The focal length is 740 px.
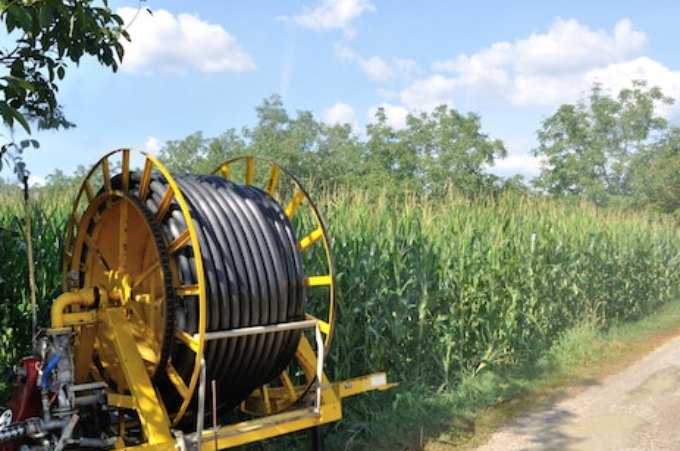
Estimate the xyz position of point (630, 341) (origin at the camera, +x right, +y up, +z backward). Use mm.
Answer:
(4863, -1942, -12610)

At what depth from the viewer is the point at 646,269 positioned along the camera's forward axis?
16.5 metres

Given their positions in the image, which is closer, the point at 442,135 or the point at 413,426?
the point at 413,426

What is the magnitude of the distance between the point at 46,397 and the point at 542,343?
809 cm

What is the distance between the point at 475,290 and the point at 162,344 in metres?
5.47

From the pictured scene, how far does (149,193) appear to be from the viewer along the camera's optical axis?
5591 mm

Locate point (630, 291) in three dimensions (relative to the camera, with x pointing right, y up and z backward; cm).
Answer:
(593, -135, -1537)

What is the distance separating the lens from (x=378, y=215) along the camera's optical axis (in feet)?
29.8

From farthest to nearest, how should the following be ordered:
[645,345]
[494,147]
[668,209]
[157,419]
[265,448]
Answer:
1. [494,147]
2. [668,209]
3. [645,345]
4. [265,448]
5. [157,419]

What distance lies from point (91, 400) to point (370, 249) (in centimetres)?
393

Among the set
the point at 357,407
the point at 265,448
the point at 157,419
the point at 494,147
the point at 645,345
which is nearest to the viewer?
the point at 157,419

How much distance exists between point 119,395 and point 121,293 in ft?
2.70

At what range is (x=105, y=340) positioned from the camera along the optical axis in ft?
18.3

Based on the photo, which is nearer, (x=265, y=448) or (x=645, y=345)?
(x=265, y=448)

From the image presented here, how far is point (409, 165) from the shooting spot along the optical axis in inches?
1813

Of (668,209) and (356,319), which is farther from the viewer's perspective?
(668,209)

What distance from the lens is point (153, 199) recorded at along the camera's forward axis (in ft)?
18.1

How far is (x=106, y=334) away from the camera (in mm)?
5475

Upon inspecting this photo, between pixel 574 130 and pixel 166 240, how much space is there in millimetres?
52094

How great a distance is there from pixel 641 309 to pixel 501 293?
6.88m

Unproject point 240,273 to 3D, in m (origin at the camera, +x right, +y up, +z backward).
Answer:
(-0.70, -0.34, -5.20)

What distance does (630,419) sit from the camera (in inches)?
307

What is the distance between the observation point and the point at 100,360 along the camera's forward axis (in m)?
5.77
